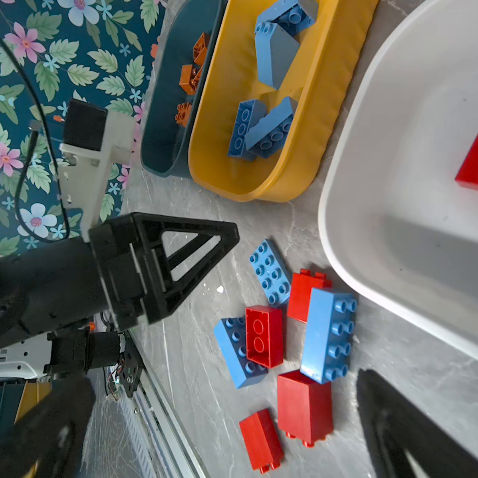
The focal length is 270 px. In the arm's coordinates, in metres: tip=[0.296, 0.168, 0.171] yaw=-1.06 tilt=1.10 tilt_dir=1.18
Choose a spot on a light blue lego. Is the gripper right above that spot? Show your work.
Light blue lego: at (333, 305)
Where the gripper would land: (393, 357)
Offset right in the picture ≈ -0.024 m
Offset up in the picture ≈ 0.033 m
Picture right, in the arm's axes = (cos(yaw), sin(yaw)) = (cos(-1.06), sin(-1.06)) = (0.489, -0.872)
Picture up, in the arm's axes = (-sin(yaw), cos(yaw)) = (0.872, 0.489)
Move = offset right · picture right + offset up · picture up = -0.024 · (0.489, -0.872) + 0.033 · (0.872, 0.489) = (0.017, 0.037) m
Target = tip + move = (0.296, 0.168) + (0.017, 0.037) = (0.313, 0.205) m
Length of the move = √(0.017² + 0.037²) = 0.041 m
Lined up (within 0.02 m)? 0.041 ≥ 0.02, so no
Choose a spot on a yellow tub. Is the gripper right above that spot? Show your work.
Yellow tub: at (274, 179)
Where the gripper would land: (393, 357)
Offset right in the picture ≈ -0.041 m
Offset up in the picture ≈ 0.126 m
Picture right, in the arm's axes = (cos(yaw), sin(yaw)) = (cos(-1.06), sin(-1.06)) = (0.489, -0.872)
Picture up, in the arm's axes = (-sin(yaw), cos(yaw)) = (0.872, 0.489)
Move = offset right · picture right + offset up · picture up = -0.041 · (0.489, -0.872) + 0.126 · (0.872, 0.489) = (0.090, 0.097) m
Target = tip + move = (0.296, 0.168) + (0.090, 0.097) = (0.386, 0.265) m
Length of the move = √(0.090² + 0.097²) = 0.132 m
Lined up (within 0.02 m)? 0.132 ≥ 0.02, so no
